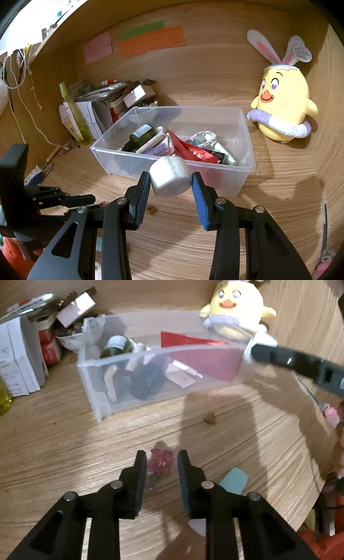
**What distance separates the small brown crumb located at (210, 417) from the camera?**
Approx. 18.8 centimeters.

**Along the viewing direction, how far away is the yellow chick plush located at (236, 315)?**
Approx. 28.5 centimeters.

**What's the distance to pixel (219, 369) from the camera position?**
Approx. 19.1 centimeters.

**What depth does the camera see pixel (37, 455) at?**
Approx. 12.8 centimeters.

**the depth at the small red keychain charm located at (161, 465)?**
Approx. 14.2 centimeters.

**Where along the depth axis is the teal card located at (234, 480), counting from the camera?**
Approx. 13.2 centimeters.

